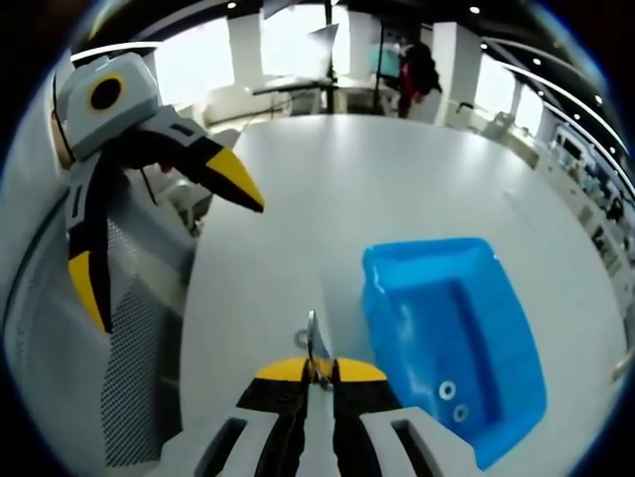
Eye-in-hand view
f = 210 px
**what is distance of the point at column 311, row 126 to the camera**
47.0 centimetres

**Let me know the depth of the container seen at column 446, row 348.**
13.9 centimetres

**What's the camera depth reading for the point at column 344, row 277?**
18.9 centimetres

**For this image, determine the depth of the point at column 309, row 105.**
168.8 centimetres

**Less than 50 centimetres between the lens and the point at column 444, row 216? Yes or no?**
yes

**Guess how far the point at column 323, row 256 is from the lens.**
20.4 centimetres

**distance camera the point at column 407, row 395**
8.7 centimetres

